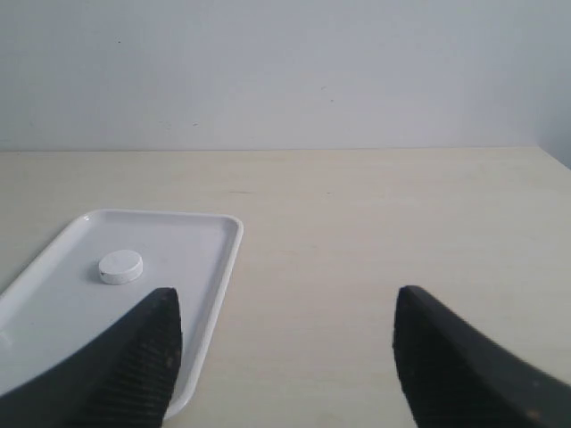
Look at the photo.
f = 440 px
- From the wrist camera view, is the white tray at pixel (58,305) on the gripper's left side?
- Yes
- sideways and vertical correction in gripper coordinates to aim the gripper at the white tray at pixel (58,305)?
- Left 0.200 m, down 0.155 m
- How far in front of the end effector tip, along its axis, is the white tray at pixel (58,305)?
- Roughly 0.238 m
